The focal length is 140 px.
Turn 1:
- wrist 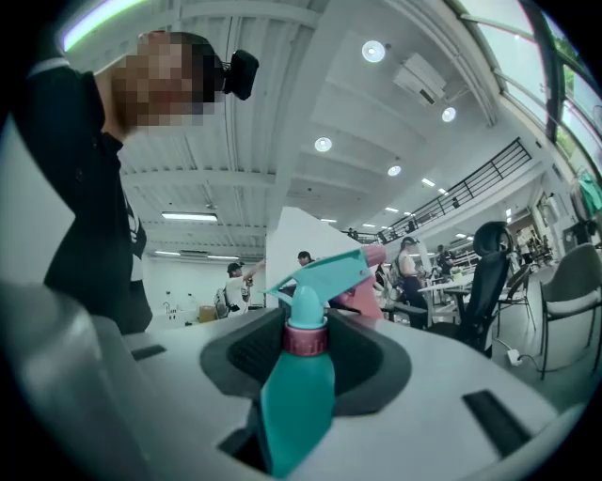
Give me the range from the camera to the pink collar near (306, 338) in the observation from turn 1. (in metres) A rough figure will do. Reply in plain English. It's 0.08 metres away.
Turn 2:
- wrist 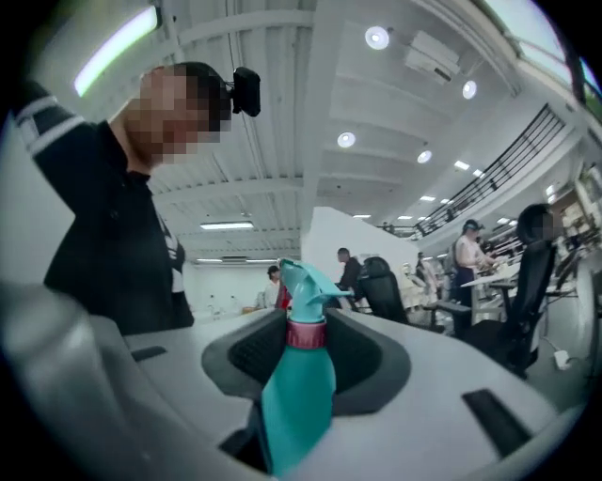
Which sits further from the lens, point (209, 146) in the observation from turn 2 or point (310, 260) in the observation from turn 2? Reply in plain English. That's point (310, 260) in the observation from turn 2.
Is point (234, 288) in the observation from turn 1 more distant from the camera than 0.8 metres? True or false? True
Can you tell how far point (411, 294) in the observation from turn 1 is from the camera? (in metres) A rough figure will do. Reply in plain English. Estimated at 1.63 metres.
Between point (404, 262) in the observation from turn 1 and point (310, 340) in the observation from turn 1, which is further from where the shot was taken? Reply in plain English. That would be point (404, 262) in the observation from turn 1.
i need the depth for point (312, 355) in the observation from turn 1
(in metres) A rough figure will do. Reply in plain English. Close to 0.07 metres.
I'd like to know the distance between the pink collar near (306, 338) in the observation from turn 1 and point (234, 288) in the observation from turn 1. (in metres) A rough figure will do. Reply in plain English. I'd say 2.18 metres.
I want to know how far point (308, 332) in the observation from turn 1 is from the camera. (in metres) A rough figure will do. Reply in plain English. Around 0.08 metres.
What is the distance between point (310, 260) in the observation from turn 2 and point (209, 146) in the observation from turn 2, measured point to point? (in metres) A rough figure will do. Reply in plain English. It comes to 2.70 metres.
